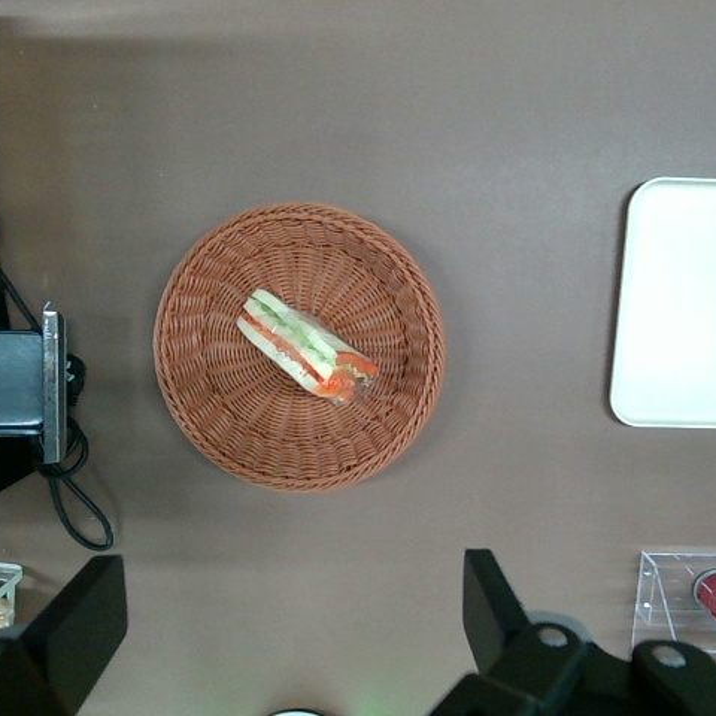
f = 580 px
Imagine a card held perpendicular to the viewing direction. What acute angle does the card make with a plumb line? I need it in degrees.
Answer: about 80°
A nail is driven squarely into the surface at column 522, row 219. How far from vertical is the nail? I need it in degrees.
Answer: about 0°
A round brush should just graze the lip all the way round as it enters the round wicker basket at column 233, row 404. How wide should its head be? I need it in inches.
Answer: about 10.8 inches
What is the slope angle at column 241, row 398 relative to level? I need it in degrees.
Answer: about 15°
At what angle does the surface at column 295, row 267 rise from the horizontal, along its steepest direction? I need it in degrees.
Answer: about 10°
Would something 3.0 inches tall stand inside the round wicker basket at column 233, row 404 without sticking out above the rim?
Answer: no
